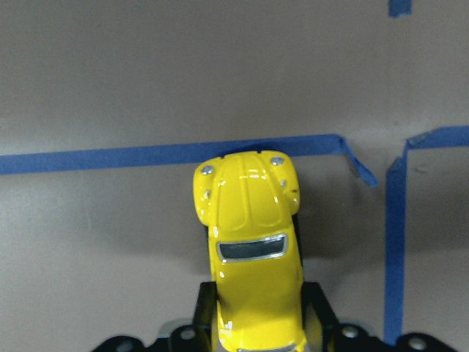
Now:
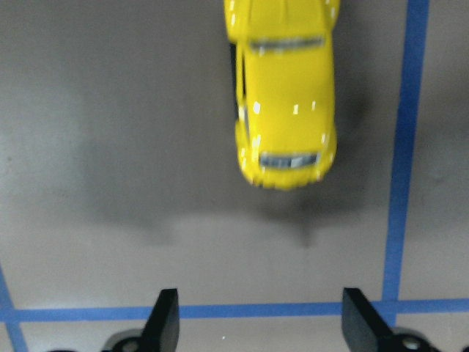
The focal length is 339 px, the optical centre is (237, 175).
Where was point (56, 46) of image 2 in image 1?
[59, 301]
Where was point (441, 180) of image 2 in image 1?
out of view
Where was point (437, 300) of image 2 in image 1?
out of view
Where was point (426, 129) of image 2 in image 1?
out of view
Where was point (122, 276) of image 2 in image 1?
out of view
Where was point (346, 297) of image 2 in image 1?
on the gripper
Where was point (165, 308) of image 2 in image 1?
on the gripper
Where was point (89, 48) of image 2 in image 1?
[90, 303]
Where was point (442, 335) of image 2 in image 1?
out of view
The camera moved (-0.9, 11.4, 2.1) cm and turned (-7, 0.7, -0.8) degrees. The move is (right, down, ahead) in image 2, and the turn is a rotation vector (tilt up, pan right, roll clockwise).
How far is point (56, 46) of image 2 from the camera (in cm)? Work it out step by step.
Same point in image 1: (59, 301)
Lens distortion: small
Corrected for the turn = (59, 301) rotated by (7, -0.7, 0.8) degrees = (59, 254)
Shift in y = 254 - 46 = 208 px
Pixels from centre = 254 - 175 = 79 px
Depth = (focal length * move down - pixels from centre * move ahead) / shift = (339 * 11.4 - 79 * 2.1) / 208 = (3864.6 - 165.9) / 208 = 3698.7 / 208 = 17.8 cm
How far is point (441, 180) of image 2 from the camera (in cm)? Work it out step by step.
Same point in image 1: out of view, so can't triangulate
Estimated depth ~ 19.2 cm
